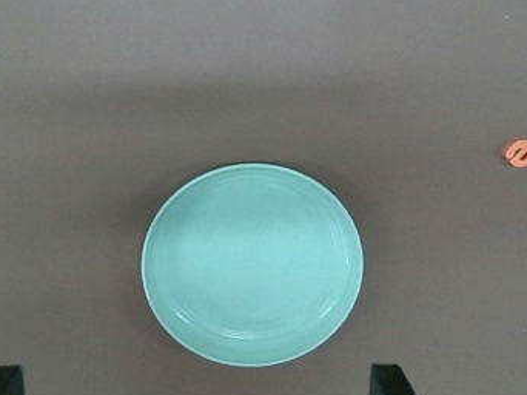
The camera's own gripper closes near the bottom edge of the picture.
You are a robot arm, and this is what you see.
would 20 cm of forward travel leave the gripper short of the green plate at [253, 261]
Reply YES or NO.
=> YES
left or right of the jaws: the green plate
=> right
